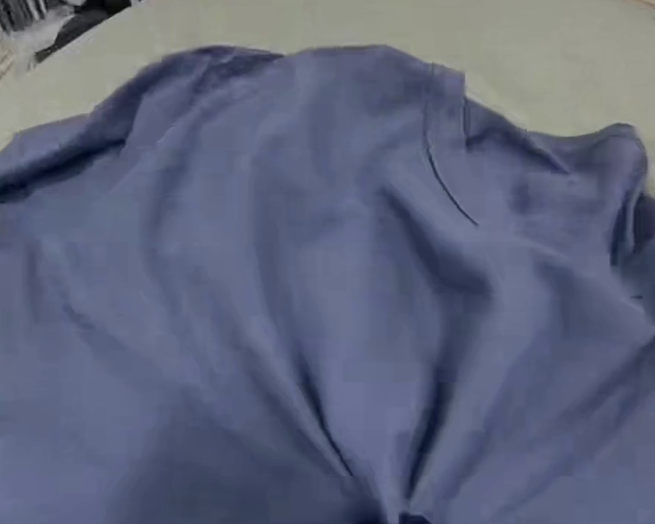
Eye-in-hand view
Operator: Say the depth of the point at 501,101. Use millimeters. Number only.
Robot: 229
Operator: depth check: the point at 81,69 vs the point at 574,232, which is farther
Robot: point at 81,69
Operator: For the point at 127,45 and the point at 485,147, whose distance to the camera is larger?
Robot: point at 127,45
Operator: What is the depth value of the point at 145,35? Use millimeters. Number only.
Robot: 389
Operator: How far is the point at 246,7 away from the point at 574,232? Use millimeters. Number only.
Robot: 397
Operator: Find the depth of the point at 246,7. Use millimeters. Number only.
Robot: 398
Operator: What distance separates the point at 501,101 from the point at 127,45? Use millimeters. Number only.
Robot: 371
